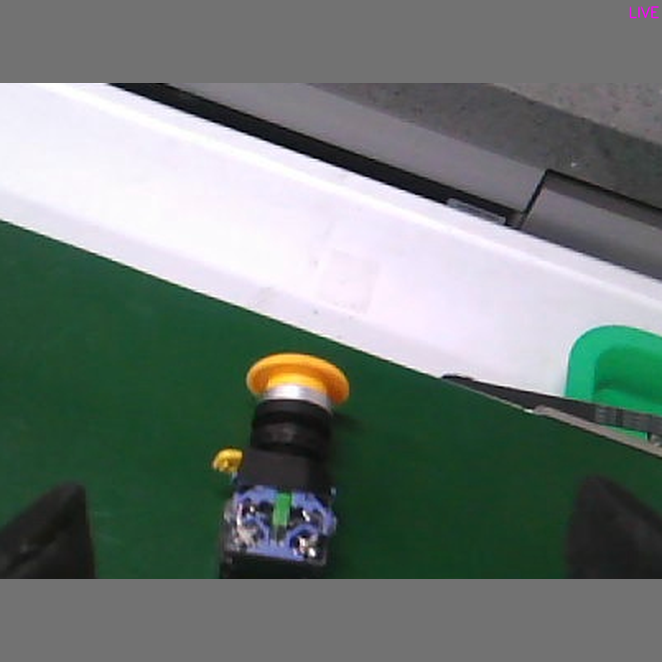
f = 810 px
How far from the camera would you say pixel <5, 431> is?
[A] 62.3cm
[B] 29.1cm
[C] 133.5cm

[B]

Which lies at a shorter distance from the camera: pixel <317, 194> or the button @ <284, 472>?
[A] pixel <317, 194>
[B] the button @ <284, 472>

[B]

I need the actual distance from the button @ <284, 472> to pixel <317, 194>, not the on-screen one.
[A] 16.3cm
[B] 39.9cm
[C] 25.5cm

[C]

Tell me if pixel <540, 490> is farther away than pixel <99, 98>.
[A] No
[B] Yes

[A]

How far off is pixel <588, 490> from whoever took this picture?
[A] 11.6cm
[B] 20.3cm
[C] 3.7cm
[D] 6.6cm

[A]

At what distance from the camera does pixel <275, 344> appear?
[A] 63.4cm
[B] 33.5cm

[B]

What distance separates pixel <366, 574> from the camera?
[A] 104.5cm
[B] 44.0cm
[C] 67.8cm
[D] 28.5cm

[D]

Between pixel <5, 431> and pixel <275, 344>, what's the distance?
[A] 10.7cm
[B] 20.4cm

[A]

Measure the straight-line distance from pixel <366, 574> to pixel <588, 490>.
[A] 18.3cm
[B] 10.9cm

[A]

